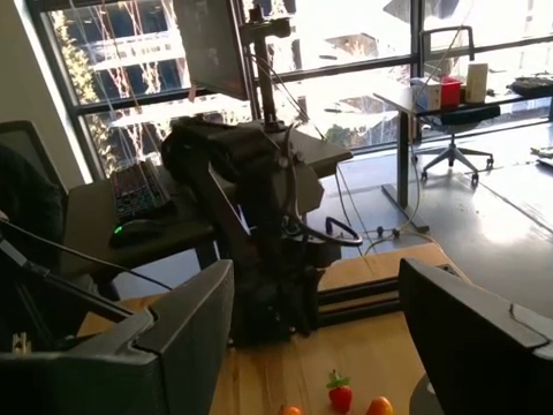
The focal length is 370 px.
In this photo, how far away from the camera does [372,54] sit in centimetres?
339.8

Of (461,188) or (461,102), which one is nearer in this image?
(461,102)

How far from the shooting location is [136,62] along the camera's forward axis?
10.904 feet

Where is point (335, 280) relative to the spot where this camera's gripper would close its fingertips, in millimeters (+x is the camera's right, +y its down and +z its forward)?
(107, 130, 645)

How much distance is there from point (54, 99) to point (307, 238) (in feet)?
10.631

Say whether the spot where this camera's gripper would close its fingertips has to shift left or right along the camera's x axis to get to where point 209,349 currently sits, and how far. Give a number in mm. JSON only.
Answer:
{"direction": "left", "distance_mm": 28}

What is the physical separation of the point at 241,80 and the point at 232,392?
0.701 metres

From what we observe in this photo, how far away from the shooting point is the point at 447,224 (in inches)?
97.58

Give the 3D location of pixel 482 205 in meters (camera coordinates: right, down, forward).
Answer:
(1.482, -0.012, 2.630)

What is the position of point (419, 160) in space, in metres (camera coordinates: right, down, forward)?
(1.303, -0.423, 3.340)

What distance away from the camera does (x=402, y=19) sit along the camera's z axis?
329.2cm

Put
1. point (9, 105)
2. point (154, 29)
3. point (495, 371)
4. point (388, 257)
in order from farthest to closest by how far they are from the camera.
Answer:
point (154, 29), point (9, 105), point (388, 257), point (495, 371)

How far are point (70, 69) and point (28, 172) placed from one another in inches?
103.91

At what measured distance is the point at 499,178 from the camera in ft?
9.747

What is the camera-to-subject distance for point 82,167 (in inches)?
130.26

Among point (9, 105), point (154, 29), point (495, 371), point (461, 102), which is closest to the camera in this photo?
point (495, 371)

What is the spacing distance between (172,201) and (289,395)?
0.630 meters

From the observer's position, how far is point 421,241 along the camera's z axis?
2327 mm

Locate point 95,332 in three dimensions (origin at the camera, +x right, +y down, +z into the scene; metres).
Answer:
(-0.339, 0.233, 0.701)

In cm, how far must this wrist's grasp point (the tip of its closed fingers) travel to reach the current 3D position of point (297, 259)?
34.7

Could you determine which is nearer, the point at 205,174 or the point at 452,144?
the point at 205,174

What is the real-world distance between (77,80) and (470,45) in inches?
134.56

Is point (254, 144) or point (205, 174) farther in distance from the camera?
point (205, 174)

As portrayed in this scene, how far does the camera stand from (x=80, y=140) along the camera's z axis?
3.427 m

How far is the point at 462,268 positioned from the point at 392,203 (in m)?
0.842

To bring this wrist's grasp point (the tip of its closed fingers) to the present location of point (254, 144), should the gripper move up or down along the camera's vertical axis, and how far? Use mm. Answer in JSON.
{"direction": "up", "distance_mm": 98}

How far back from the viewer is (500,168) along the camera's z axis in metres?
3.122
